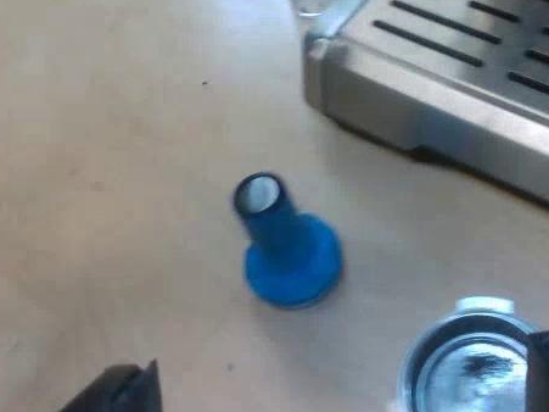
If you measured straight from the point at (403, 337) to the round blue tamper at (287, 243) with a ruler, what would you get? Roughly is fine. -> 7 cm.
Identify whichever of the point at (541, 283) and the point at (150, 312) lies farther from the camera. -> The point at (150, 312).
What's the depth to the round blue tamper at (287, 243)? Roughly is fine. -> 35 cm.
